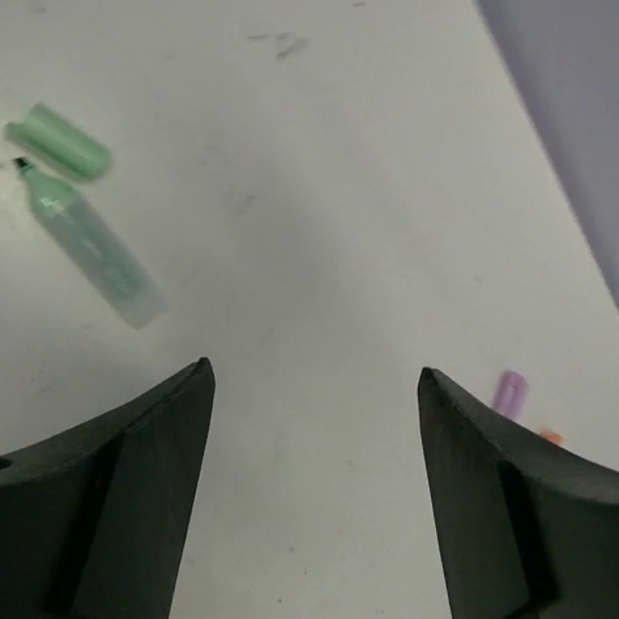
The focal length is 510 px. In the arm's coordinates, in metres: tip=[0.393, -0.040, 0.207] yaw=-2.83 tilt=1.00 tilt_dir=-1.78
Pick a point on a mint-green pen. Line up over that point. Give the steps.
Mint-green pen: at (60, 208)
Where the gripper would land: (132, 330)
Offset right in the image ≈ -0.038 m
Offset up in the image ≈ 0.065 m
Image right, in the arm's axes = (cos(yaw), sin(yaw)) = (cos(-2.83), sin(-2.83)) = (-0.952, -0.307)
Image up, in the arm's axes = (-sin(yaw), cos(yaw)) = (0.307, -0.952)
Move = offset right * image right + offset up * image up = -0.038 * (-0.952, -0.307) + 0.065 * (0.307, -0.952) = (0.056, -0.050) m
New position = tip + move = (0.393, -0.040) + (0.056, -0.050) = (0.449, -0.090) m
Distance to move = sqrt(0.056^2 + (-0.050)^2) = 0.075 m
Lined up already (within 0.02 m)? 0.075 >= 0.02, so no
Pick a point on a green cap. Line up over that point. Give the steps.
Green cap: at (48, 136)
Where the gripper would land: (132, 330)
Offset right in the image ≈ -0.046 m
Offset up in the image ≈ 0.097 m
Image right, in the arm's axes = (cos(yaw), sin(yaw)) = (cos(-2.83), sin(-2.83)) = (-0.952, -0.307)
Image up, in the arm's axes = (-sin(yaw), cos(yaw)) = (0.307, -0.952)
Move = offset right * image right + offset up * image up = -0.046 * (-0.952, -0.307) + 0.097 * (0.307, -0.952) = (0.074, -0.078) m
New position = tip + move = (0.393, -0.040) + (0.074, -0.078) = (0.467, -0.118) m
Distance to move = sqrt(0.074^2 + (-0.078)^2) = 0.108 m
Lined up already (within 0.02 m)? 0.108 >= 0.02, so no
